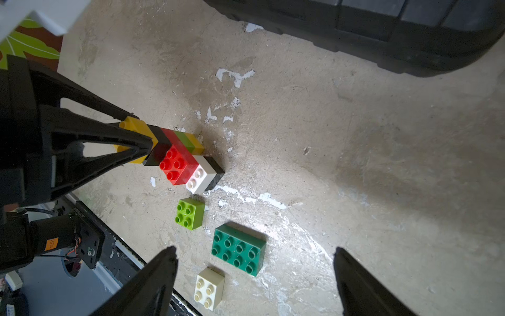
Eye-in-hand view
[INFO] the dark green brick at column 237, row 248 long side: 6 centimeters
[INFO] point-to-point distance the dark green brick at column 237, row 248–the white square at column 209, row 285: 7 centimeters
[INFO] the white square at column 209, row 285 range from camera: 23 centimeters
